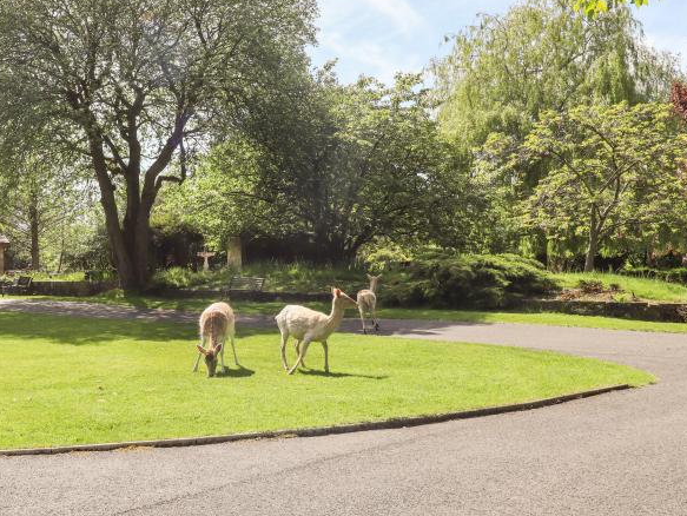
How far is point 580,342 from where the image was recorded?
16.6 meters

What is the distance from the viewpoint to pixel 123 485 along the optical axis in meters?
6.31

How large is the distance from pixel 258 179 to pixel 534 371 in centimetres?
2222

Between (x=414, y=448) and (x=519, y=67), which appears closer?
(x=414, y=448)

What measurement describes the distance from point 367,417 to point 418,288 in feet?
55.0

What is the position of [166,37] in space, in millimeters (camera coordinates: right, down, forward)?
(-7489, -9359, 26522)

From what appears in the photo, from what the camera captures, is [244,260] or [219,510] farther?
[244,260]

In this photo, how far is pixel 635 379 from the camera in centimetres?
1182

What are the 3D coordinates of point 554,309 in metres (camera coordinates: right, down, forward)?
(7.66, 1.86, 22.96)

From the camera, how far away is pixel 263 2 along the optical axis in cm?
2690

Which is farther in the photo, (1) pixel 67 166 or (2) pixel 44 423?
(1) pixel 67 166

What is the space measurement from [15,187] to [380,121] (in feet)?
52.7

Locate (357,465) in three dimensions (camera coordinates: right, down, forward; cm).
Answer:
(16, 230, 693)

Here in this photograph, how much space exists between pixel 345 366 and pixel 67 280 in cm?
2858

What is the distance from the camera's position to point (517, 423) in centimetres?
886

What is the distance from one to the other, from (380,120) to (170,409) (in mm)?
21513

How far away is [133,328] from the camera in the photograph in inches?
772

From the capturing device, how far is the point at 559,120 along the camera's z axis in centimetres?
2829

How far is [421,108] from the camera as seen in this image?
30185 mm

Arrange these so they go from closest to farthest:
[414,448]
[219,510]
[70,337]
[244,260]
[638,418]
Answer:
[219,510]
[414,448]
[638,418]
[70,337]
[244,260]

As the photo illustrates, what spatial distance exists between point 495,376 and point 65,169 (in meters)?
26.2

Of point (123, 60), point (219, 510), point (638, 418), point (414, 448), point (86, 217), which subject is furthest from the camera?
point (86, 217)

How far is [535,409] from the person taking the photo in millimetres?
9814
